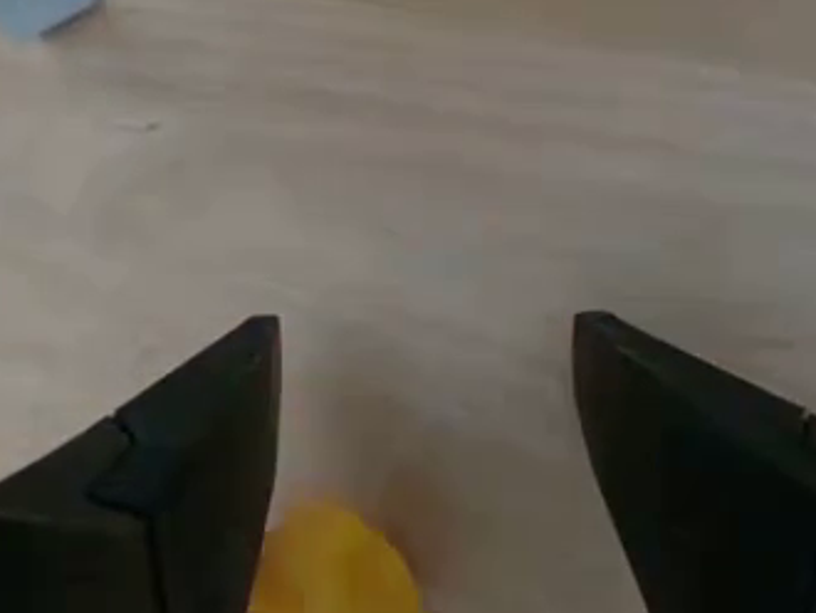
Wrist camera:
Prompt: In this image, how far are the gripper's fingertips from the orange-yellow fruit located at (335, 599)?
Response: about 34 mm

